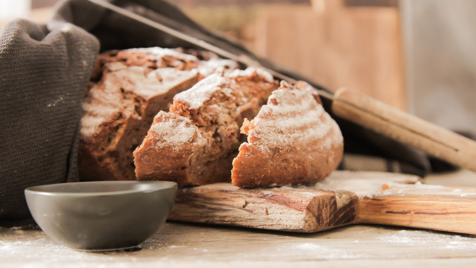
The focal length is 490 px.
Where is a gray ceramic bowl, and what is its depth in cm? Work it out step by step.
Pixel: (102, 212)
Endpoints: (31, 213), (170, 209)
Span in pixels = sqrt((170 - 31)^2 + (213 - 209)^2) = 139 px
Physical span: about 10.3 cm
Distance = focal length * physical span / span in pixels = 490 * 10.3 / 139 = 36.3 cm
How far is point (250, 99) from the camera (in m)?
0.50
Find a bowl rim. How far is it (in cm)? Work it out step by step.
Pixel: (99, 193)
Endpoints: (24, 192), (176, 184)
Span in pixels = sqrt((176 - 24)^2 + (192 - 184)^2) = 152 px
Physical span: about 11.8 cm
Distance = focal length * physical span / span in pixels = 490 * 11.8 / 152 = 38.0 cm
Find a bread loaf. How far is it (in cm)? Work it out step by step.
Pixel: (132, 103)
Endpoints: (79, 175), (189, 50)
Span in pixels = sqrt((189 - 79)^2 + (175 - 50)^2) = 167 px
Physical span: about 17.1 cm
Distance = focal length * physical span / span in pixels = 490 * 17.1 / 167 = 50.2 cm
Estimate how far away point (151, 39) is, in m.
0.64
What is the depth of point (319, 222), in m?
0.42
